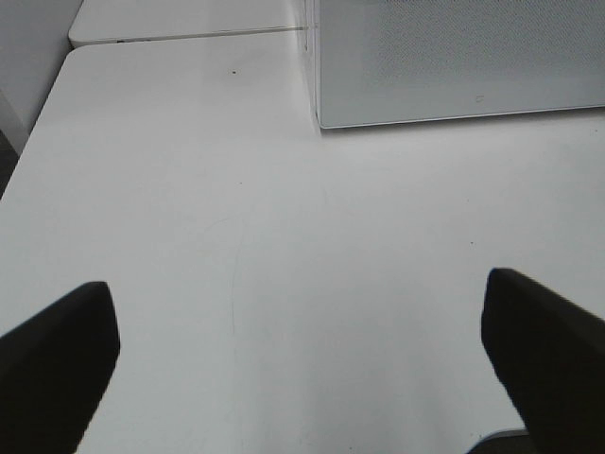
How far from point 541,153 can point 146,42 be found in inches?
21.88

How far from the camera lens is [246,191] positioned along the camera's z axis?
488 millimetres

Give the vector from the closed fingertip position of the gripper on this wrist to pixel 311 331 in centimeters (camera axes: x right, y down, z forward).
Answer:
(0.9, 7.0, 26.0)

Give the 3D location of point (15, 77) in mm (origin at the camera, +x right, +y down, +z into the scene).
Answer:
(-341, -155, 563)

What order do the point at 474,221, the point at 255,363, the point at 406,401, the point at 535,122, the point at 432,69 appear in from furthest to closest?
the point at 535,122, the point at 432,69, the point at 474,221, the point at 255,363, the point at 406,401

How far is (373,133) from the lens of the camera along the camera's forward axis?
1.760ft

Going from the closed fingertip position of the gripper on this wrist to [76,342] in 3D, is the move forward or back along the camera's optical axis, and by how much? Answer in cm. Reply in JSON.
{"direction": "back", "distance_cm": 1.9}

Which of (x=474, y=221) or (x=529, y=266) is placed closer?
(x=529, y=266)

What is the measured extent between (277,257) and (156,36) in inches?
17.88

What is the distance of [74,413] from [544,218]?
44.3 cm

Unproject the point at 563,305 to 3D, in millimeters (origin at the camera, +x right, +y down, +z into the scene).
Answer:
(55, 21, 98)

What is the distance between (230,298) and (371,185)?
186 mm

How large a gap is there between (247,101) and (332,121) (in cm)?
13.3

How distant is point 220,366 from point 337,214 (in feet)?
0.591

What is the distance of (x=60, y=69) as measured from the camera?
2.184 feet

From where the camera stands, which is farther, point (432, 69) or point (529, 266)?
point (432, 69)

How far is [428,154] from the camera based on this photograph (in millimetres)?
509

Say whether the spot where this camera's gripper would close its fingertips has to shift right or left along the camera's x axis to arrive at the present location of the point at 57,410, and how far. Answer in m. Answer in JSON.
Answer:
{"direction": "left", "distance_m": 0.049}

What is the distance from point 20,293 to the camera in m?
0.420

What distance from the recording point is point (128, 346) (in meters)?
0.381

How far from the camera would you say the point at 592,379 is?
82 mm

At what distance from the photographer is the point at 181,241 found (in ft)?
1.475

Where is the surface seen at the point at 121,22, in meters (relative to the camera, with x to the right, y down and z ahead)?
(-0.282, -0.289, 0.740)

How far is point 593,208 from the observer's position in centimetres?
44.7

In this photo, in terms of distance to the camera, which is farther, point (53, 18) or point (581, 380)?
point (53, 18)

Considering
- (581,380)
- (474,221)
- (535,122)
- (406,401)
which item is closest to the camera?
(581,380)

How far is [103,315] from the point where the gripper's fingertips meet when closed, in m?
0.049
